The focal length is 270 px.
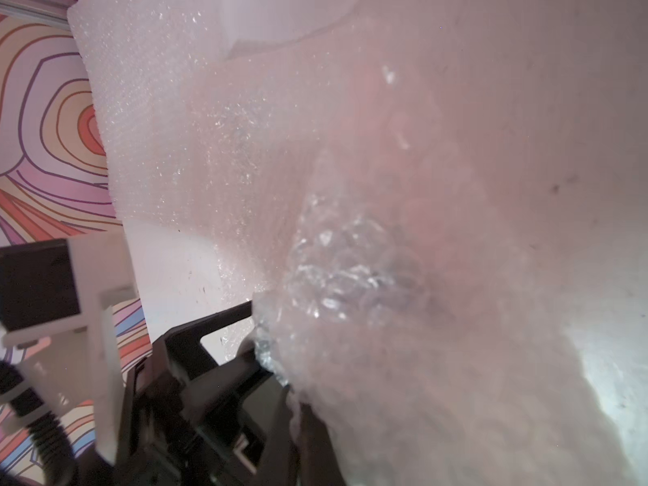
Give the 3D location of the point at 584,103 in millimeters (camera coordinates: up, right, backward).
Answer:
(47, 94, -107)

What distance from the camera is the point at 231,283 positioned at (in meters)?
0.293

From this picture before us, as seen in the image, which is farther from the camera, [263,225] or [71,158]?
[71,158]

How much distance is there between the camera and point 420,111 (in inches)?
5.54

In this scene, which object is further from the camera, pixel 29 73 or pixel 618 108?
pixel 29 73

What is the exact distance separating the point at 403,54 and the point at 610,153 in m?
0.092

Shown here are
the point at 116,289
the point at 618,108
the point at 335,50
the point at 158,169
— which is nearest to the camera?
the point at 618,108

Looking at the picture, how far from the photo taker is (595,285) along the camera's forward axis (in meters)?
0.114

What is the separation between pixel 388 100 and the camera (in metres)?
0.149

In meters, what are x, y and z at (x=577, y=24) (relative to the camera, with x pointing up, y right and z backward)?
(0.072, 0.090, -0.104)

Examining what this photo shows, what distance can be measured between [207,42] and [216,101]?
46mm

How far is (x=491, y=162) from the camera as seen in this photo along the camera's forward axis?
0.127 meters

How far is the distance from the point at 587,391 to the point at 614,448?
22 millimetres

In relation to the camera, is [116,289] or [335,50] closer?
[116,289]

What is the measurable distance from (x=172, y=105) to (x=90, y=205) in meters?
0.360

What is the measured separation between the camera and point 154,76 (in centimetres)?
31.8

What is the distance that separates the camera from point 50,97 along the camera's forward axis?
0.448m

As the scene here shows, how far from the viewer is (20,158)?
0.426 metres

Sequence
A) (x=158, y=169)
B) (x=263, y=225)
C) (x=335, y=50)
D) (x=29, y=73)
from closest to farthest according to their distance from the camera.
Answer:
(x=335, y=50) → (x=263, y=225) → (x=158, y=169) → (x=29, y=73)

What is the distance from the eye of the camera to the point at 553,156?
114mm

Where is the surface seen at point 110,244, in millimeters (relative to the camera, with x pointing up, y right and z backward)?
(0, -103, -124)

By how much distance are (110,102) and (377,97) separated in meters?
0.506

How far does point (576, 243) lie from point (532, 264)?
1.6cm
